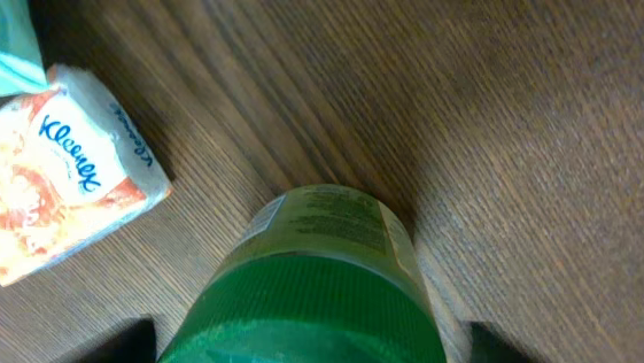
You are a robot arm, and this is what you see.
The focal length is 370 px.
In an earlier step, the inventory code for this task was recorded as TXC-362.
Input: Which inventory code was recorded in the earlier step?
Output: TXC-362.
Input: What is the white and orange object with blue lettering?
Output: A Kleenex tissue packet.
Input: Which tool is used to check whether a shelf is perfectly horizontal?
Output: A spirit level.
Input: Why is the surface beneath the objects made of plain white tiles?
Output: It is not; it is brown with a wood-grain pattern.
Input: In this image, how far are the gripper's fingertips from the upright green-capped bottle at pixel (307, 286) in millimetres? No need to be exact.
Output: around 28 millimetres
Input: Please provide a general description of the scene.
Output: The view looks down on a brown surface with a wood-grain pattern. A container with a green top and a label stands near the lower edge, between the blurred dark tips of a gripper. A printed packet lies on the left, with part of a teal item above it.
